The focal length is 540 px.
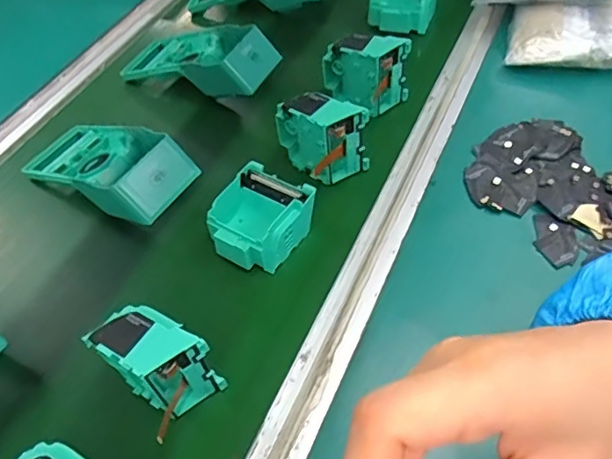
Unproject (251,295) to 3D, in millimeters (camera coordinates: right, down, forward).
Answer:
(-46, 54, 446)

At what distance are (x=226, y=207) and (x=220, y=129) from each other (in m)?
0.15

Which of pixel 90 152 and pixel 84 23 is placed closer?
pixel 90 152

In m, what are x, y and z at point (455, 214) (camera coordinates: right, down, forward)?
(0.130, -0.013, 0.467)

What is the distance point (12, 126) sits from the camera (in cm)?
61.9

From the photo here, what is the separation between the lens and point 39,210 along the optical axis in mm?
535

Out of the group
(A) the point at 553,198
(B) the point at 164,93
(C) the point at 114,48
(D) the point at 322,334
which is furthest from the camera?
(C) the point at 114,48

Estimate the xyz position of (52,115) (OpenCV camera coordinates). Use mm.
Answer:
(-297, -133, 630)

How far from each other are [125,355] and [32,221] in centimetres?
26.2

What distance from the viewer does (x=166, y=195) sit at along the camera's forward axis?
1.589ft

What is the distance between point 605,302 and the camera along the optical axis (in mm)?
221

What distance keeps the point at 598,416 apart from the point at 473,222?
0.31m

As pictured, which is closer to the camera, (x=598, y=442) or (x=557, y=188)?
(x=598, y=442)

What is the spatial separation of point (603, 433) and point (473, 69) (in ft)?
1.61

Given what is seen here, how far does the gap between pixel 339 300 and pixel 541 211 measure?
18.9cm

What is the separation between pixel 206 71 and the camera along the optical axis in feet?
1.90

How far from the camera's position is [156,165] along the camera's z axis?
481 mm

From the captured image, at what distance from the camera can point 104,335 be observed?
0.35m

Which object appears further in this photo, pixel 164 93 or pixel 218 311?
pixel 164 93

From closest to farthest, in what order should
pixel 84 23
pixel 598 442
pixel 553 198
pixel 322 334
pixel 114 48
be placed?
pixel 598 442 → pixel 322 334 → pixel 553 198 → pixel 114 48 → pixel 84 23

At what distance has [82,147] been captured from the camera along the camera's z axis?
0.56 m

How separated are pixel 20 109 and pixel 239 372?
44.3cm

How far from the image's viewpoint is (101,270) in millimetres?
486
